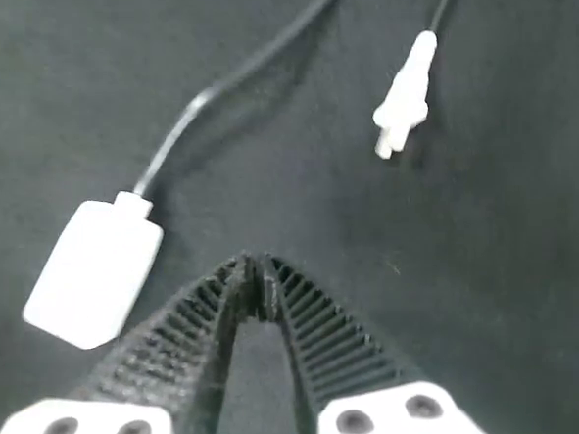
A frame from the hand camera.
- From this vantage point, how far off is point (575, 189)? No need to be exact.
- 7 inches
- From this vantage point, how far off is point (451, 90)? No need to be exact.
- 7 inches
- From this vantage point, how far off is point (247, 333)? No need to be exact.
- 7 inches
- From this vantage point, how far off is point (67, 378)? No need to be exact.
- 7 inches
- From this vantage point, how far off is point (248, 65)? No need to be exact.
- 7 inches
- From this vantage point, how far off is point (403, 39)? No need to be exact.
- 7 inches
